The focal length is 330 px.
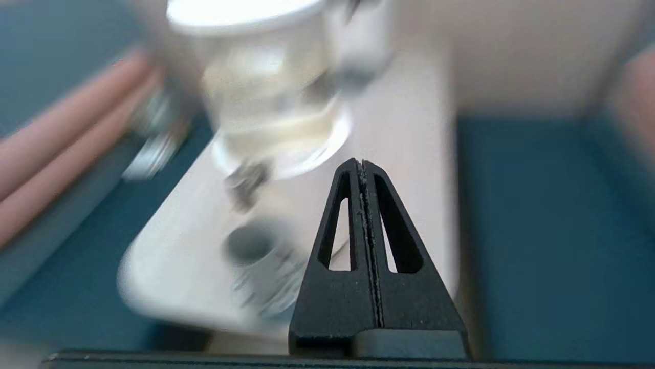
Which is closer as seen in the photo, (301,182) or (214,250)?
(301,182)

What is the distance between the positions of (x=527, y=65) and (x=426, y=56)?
0.476 metres

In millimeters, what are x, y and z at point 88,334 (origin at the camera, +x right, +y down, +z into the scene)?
(-664, 414, 893)

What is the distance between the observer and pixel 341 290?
0.077 m

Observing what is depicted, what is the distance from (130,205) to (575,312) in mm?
1475

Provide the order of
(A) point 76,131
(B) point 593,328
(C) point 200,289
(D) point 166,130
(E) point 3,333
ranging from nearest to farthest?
1. (C) point 200,289
2. (B) point 593,328
3. (E) point 3,333
4. (A) point 76,131
5. (D) point 166,130

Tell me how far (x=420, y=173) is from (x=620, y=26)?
3.554 feet

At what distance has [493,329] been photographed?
810mm

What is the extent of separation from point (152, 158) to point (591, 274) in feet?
5.239

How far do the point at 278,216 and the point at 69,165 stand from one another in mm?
1070

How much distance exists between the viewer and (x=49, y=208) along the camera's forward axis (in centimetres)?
113.4

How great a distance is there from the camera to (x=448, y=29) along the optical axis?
126.4 centimetres

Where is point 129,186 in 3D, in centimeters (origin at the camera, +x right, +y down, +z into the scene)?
(-82.5, 0.6, 134.7)

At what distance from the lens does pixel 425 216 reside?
67.6 cm

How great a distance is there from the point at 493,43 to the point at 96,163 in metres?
1.645

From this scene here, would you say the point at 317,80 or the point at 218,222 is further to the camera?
the point at 218,222

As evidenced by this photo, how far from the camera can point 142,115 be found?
140.2 centimetres

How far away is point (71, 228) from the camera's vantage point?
3.938 ft

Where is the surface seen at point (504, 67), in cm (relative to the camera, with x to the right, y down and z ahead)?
(73.1, -48.5, 134.9)

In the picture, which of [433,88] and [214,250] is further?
[433,88]

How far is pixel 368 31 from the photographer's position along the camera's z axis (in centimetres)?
108.7

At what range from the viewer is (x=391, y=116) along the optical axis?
37.70 inches

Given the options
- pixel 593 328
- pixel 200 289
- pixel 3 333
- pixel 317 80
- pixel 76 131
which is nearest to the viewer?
pixel 317 80
